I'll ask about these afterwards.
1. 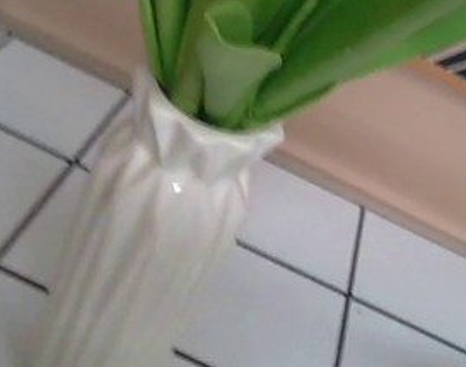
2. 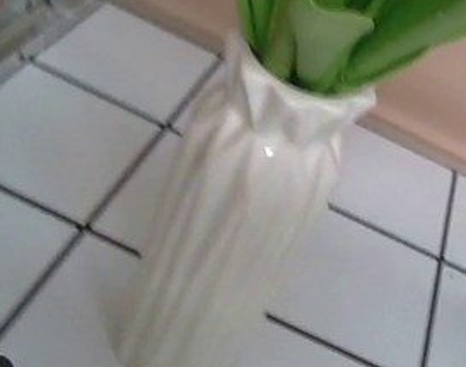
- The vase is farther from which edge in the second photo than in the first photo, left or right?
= left
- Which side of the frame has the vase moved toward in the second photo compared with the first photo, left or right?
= right
